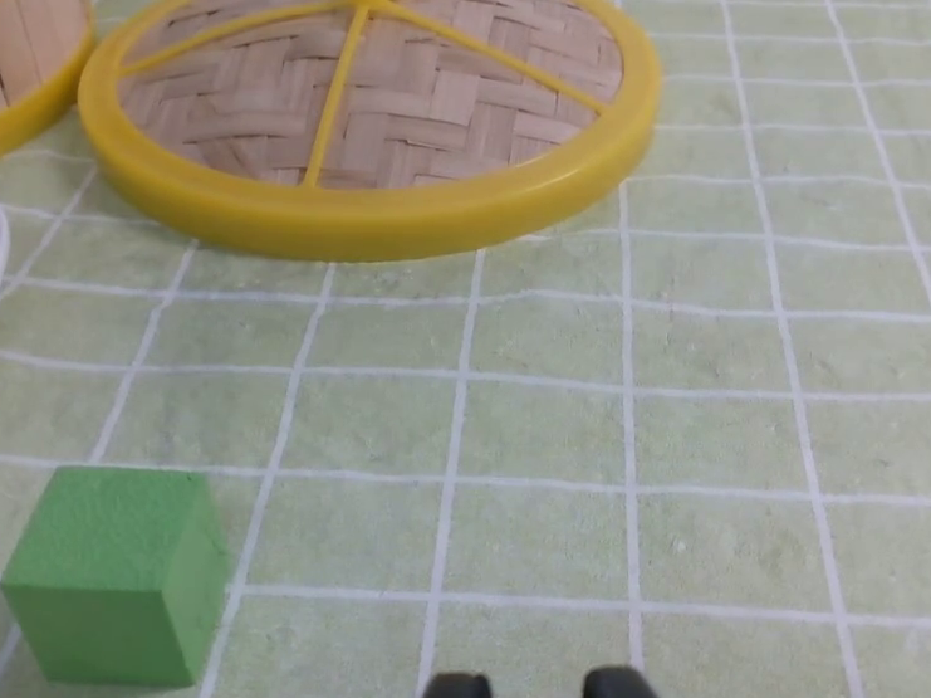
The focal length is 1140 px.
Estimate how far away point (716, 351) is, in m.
0.345
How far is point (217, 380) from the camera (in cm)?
33.5
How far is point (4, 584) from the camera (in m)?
0.238
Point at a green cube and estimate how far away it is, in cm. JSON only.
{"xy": [116, 574], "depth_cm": 23.8}
